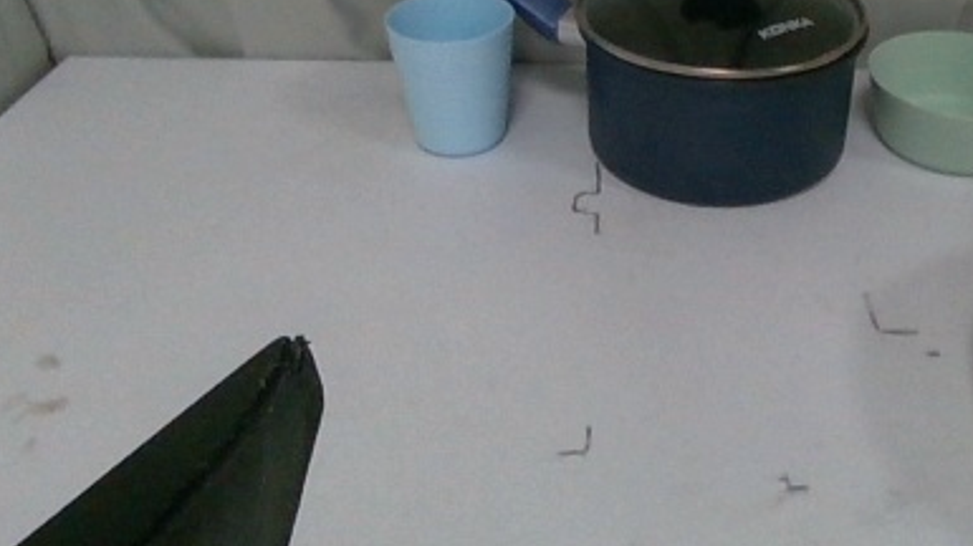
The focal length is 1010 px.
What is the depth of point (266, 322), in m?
0.497
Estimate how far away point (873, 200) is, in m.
0.588
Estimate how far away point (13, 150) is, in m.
0.629
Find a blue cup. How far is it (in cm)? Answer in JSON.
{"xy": [451, 34], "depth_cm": 63.1}
